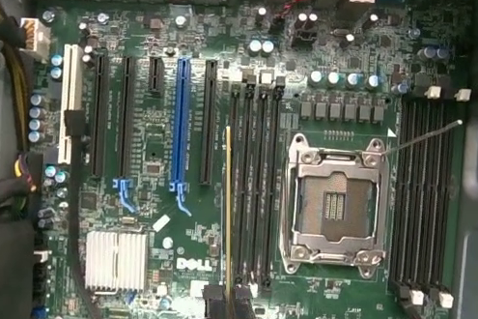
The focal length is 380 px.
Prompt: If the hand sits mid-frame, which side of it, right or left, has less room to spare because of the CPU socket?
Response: right

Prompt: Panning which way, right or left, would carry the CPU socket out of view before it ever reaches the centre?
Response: left

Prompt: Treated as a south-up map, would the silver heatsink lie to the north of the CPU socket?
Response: yes

